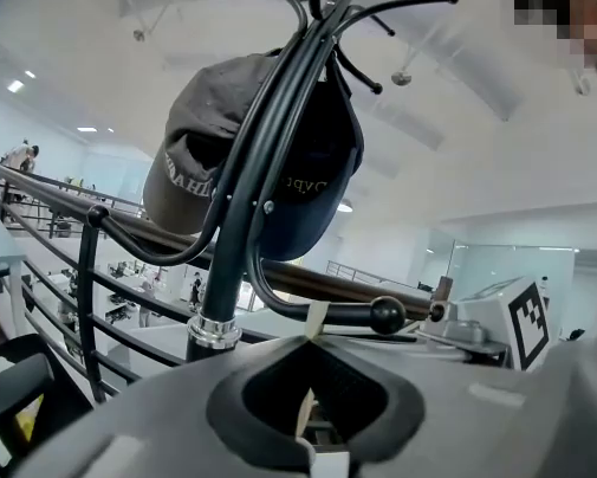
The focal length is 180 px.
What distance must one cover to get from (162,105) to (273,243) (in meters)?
4.782

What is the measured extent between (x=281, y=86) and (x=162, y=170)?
0.148m

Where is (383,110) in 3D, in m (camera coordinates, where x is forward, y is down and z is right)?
(2.500, -2.196, 1.412)

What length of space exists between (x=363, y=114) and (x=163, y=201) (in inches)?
143.06

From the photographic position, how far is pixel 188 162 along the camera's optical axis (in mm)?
144

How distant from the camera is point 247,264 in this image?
14.0cm

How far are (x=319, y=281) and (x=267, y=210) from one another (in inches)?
14.17

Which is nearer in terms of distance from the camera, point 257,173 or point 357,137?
point 257,173

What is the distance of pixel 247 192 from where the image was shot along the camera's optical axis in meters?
0.143

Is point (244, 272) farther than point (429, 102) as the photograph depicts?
No

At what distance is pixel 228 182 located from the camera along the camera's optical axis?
14.5 cm

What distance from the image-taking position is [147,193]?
0.614ft

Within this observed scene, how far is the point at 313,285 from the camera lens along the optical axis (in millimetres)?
463

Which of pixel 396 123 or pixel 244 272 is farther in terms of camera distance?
pixel 396 123

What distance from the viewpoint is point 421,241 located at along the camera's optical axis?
3315mm

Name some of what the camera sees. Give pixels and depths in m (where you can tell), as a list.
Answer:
- grey cap (192,173): 0.149 m
- thin cream strap (313,320)
- coat rack (241,227): 0.142 m

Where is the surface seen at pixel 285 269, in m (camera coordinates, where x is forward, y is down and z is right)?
(0.459, 0.078, -0.034)

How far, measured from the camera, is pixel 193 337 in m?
0.134
